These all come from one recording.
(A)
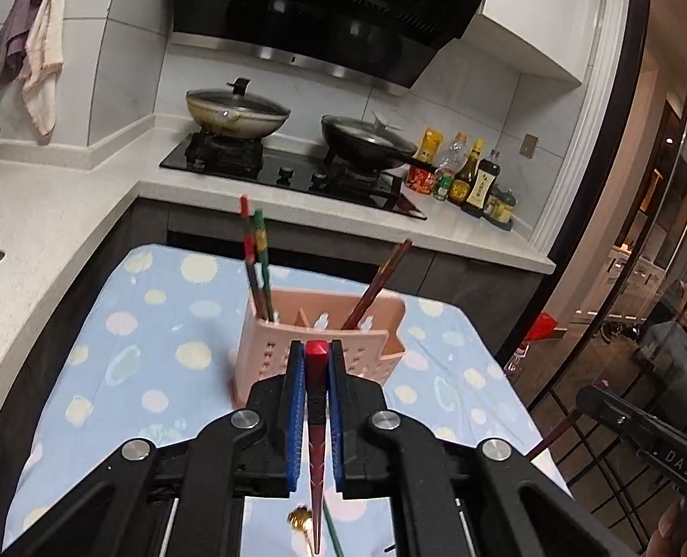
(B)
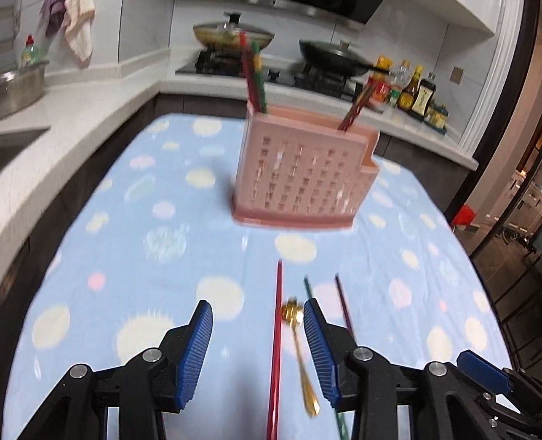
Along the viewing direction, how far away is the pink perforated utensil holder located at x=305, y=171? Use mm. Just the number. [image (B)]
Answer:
298
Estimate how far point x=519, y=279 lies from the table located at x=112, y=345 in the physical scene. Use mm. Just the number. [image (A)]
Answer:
1184
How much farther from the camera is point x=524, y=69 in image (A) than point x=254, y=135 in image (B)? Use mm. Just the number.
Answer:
949
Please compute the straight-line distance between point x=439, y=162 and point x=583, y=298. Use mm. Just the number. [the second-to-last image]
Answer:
1842
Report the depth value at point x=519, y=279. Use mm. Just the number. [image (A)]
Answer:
1139
